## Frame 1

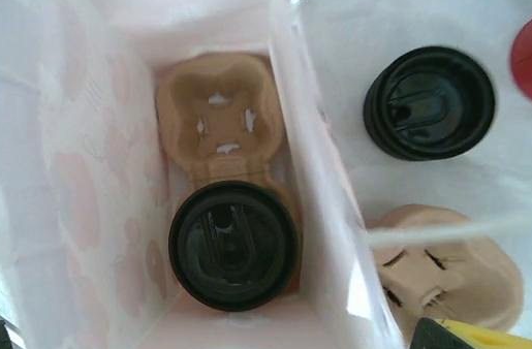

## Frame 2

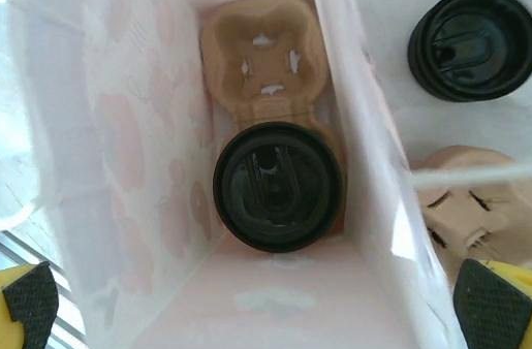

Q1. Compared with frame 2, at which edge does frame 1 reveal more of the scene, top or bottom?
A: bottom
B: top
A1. B

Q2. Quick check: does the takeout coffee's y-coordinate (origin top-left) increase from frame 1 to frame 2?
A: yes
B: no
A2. B

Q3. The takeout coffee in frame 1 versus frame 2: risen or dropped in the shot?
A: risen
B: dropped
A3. B

